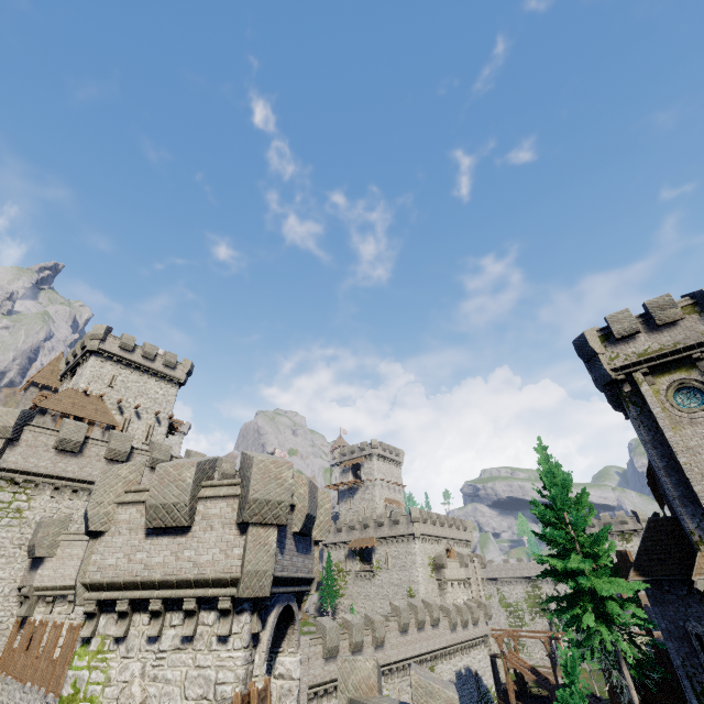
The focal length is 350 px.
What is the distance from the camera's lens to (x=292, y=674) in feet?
38.1

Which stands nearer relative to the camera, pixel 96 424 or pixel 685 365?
pixel 685 365

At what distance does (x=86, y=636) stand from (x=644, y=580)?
26.4 meters

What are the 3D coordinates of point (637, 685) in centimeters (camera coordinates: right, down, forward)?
(1788, 2091, 2205)

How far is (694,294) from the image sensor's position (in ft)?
69.9

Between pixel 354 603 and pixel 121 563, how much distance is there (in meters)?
57.3

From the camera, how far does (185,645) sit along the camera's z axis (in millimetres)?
9273

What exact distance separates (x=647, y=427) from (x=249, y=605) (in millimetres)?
23310

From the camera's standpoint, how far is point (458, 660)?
126 feet

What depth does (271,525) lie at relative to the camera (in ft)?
34.0

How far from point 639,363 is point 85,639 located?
94.8 feet

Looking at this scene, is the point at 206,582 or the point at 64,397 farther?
the point at 64,397

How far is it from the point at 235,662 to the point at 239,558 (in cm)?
232

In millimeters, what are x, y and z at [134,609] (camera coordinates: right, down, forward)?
(-6124, 7271, 9922)

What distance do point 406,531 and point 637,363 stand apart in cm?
4382

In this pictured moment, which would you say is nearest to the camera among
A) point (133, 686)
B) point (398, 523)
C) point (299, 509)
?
point (133, 686)

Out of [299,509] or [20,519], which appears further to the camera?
[20,519]

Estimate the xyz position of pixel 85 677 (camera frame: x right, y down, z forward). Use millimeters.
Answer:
(-7016, 8549, 9258)

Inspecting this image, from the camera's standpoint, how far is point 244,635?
30.3 feet

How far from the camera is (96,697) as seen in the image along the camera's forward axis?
8.98 m

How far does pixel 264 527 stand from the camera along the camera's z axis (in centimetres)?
1022

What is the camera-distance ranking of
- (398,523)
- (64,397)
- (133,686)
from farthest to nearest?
1. (398,523)
2. (64,397)
3. (133,686)

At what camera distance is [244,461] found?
11203 millimetres
